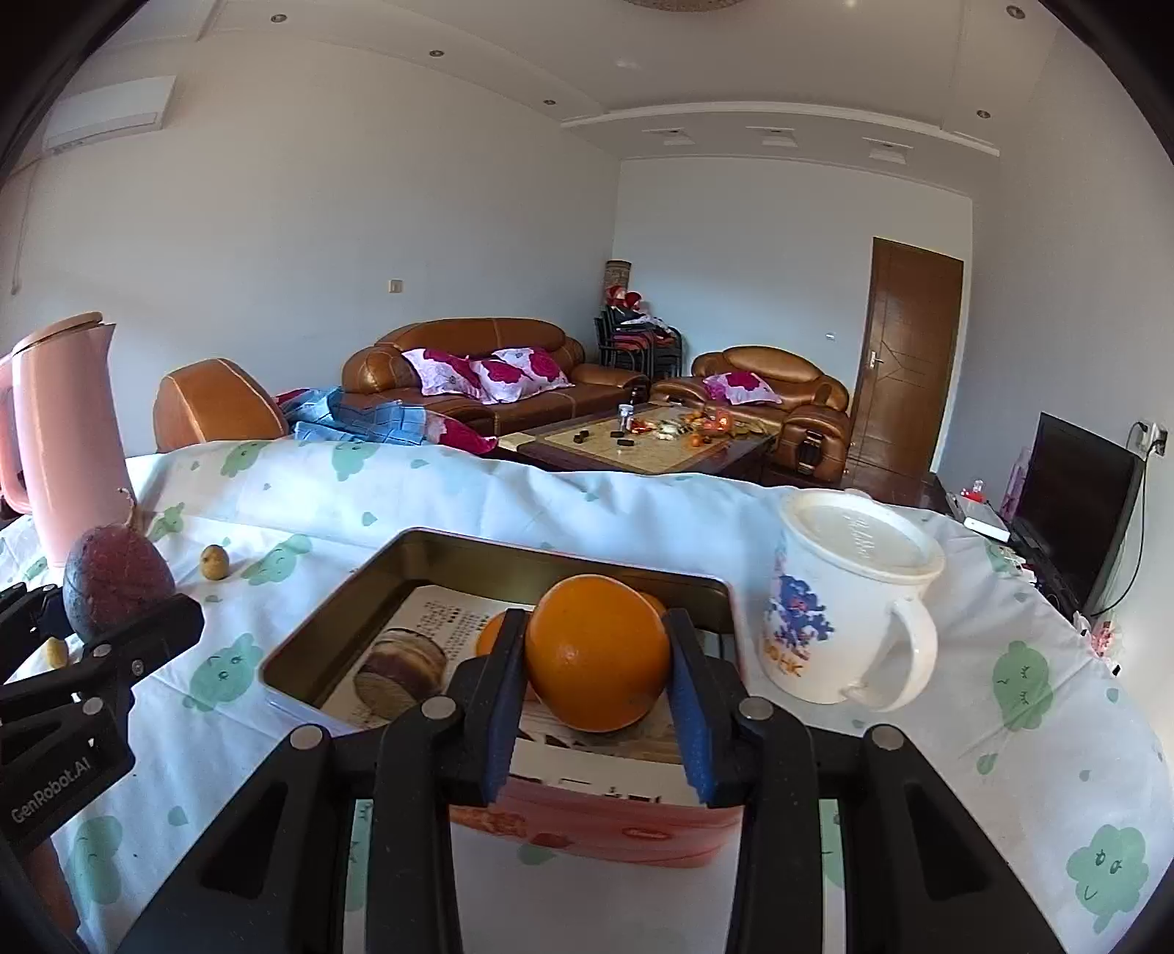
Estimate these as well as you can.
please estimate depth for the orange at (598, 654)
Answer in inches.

About 3.8 in from the camera.

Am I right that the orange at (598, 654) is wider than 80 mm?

no

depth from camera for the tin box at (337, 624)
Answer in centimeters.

Depth: 20.2 cm.

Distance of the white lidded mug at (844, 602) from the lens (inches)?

Somewhere near 7.3 in.

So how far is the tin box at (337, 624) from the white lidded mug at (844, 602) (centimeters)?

~25.2 cm

